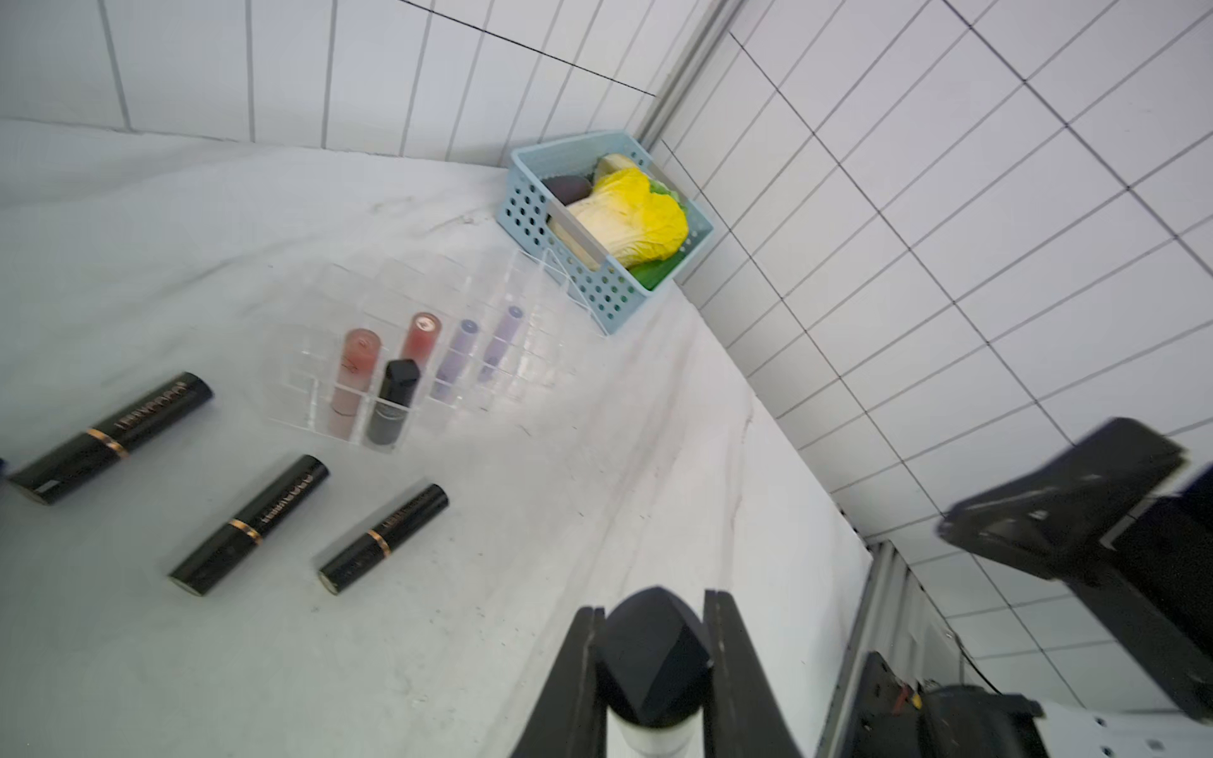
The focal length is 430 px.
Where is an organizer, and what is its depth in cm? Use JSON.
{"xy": [360, 295], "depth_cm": 35.5}
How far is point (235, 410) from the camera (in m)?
0.267
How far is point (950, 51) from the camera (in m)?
0.475
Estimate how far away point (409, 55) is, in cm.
41.4
